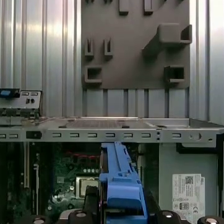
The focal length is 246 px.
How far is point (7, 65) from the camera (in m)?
0.472
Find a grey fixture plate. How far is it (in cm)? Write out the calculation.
Position in the image: (136, 31)
Opposite edges: (81, 30), (191, 30)
Size in the image = 191 - 81 = 110 px
Physical size ≈ 20.1 cm
Distance from the camera = focal length * physical size / size in the image = 246 * 20.1 / 110 = 45.0 cm
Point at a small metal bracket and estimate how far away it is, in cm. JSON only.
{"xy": [8, 105], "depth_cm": 33.7}
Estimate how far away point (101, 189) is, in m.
0.142
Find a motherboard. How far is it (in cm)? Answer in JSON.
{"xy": [68, 177], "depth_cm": 45.5}
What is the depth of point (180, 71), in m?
0.441
